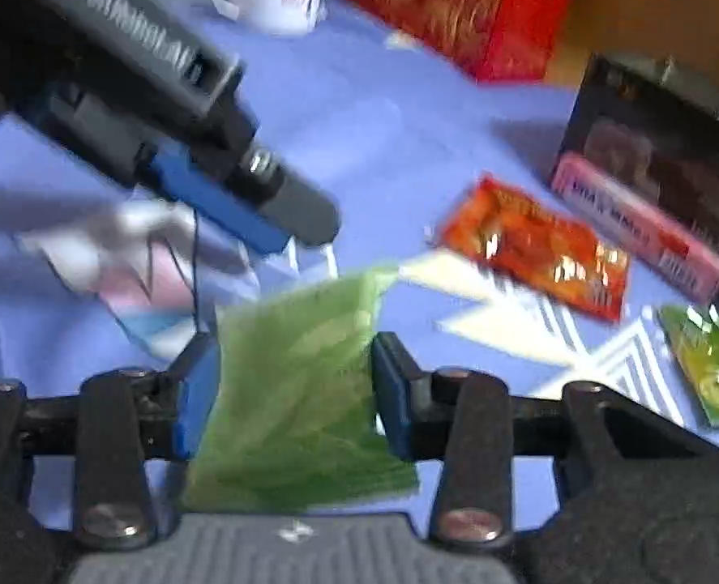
Using depth, how far is the spot at pixel (12, 458) from the spot at pixel (692, 267)? [inches]
11.8
So which is further, the spot at pixel (692, 267) or the spot at pixel (12, 458)?
spot at pixel (692, 267)
From where this photo was taken, how far away is the spot at pixel (188, 417)? [inches]
3.9
Give the depth of the spot at pixel (408, 264) relative to the camera. [inches]
10.2
Check whether the distance from the camera to the spot at pixel (398, 79) is below 8 inches. True or false?
false
What is the depth value of the spot at pixel (250, 390)? [inches]
5.3
What is the distance between the camera and the spot at pixel (373, 99)? [inches]
14.9
